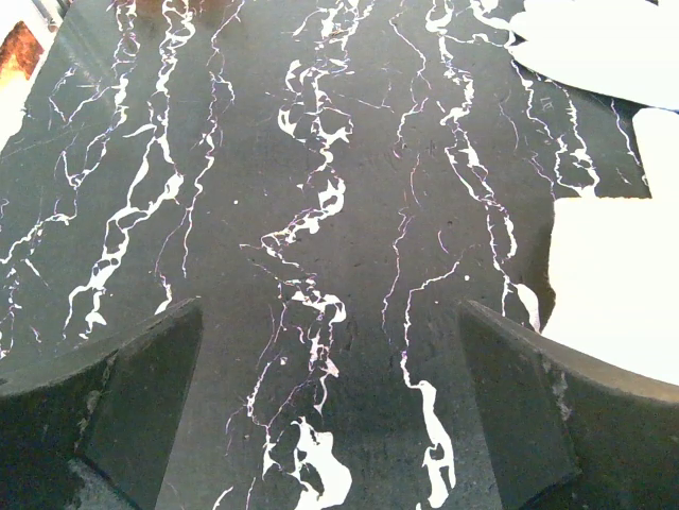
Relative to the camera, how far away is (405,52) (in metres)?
0.314

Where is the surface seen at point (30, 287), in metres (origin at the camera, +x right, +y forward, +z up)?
(-0.180, 0.246, -0.017)

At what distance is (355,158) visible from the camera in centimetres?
26.9

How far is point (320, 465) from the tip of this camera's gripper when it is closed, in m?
0.082

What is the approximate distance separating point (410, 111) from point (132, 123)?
20.3cm

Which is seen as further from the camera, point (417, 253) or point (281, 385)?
point (417, 253)

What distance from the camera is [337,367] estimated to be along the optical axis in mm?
206

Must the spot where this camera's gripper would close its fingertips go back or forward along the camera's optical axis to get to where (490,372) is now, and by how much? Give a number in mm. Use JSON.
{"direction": "back", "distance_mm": 29}

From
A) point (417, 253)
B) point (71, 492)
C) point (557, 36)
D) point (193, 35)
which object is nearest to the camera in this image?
point (71, 492)

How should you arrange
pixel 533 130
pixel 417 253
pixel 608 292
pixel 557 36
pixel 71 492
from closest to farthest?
1. pixel 71 492
2. pixel 608 292
3. pixel 417 253
4. pixel 533 130
5. pixel 557 36

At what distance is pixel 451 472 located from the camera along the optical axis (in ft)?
0.587

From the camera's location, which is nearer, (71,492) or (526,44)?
(71,492)

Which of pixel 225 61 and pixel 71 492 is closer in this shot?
pixel 71 492

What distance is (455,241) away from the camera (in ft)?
0.763

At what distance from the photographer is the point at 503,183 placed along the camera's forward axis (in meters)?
0.248

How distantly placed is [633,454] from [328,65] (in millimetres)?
313

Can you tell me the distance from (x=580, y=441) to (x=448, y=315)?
138mm

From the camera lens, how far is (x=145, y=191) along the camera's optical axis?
10.76 inches

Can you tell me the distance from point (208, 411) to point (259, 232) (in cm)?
10.3

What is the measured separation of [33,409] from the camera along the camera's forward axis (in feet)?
0.219

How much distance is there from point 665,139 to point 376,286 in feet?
0.644

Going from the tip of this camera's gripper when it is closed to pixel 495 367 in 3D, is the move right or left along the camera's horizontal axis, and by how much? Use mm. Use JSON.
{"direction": "right", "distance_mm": 47}

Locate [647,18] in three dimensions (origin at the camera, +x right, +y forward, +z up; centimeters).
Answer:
(22.6, 29.4, 17.1)

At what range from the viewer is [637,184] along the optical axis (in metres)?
0.238

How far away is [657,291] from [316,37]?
291mm

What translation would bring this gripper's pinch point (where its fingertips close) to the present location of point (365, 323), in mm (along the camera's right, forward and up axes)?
(18, 66, -15)

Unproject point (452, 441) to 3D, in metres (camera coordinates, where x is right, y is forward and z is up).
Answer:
(0.054, 0.185, -0.082)
